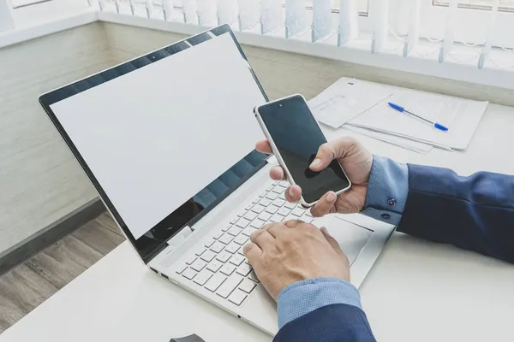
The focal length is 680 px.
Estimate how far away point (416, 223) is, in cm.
91.1
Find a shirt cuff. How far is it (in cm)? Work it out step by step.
Location: (314, 297)
Endpoints: (277, 305), (355, 288)
Span in pixels = sqrt((355 - 277)^2 + (305 - 288)^2) = 80 px
Real span ≈ 9.3 cm
Depth = focal length * real span / span in pixels = 680 * 9.3 / 80 = 79.1 cm
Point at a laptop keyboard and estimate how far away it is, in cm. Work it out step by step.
Location: (231, 241)
Endpoints: (204, 285), (288, 183)
Span in pixels = sqrt((288 - 204)^2 + (285 - 183)^2) = 132 px
Real span ≈ 17.7 cm
Depth = focal length * real span / span in pixels = 680 * 17.7 / 132 = 91.2 cm
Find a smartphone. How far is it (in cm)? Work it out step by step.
Location: (300, 147)
Endpoints: (273, 101), (325, 192)
Span in pixels = sqrt((325 - 273)^2 + (192 - 101)^2) = 105 px
Real span ≈ 14.5 cm
Depth = focal length * real span / span in pixels = 680 * 14.5 / 105 = 93.9 cm
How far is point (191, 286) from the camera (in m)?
0.86
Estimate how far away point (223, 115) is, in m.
1.04
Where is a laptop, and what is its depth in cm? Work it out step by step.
Location: (191, 168)
Endpoints: (104, 71), (355, 284)
Span in pixels = sqrt((355 - 104)^2 + (284 - 71)^2) = 329 px
Real span ≈ 45.7 cm
Depth = focal length * real span / span in pixels = 680 * 45.7 / 329 = 94.5 cm
